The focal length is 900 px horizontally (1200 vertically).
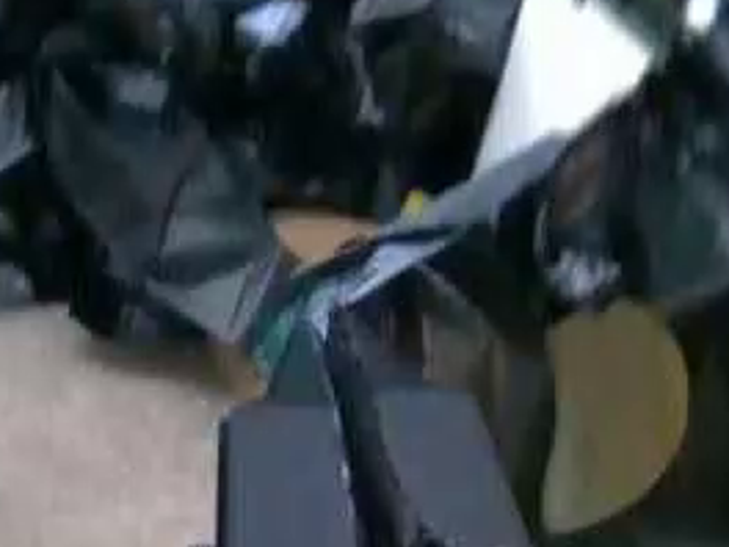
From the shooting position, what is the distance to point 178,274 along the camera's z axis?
25.41 inches

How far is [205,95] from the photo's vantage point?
722mm

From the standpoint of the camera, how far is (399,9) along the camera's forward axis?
0.749 m

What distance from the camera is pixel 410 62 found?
765mm

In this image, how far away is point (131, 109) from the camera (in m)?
0.701

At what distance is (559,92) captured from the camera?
76.7cm

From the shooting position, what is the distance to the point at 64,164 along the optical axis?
2.249ft
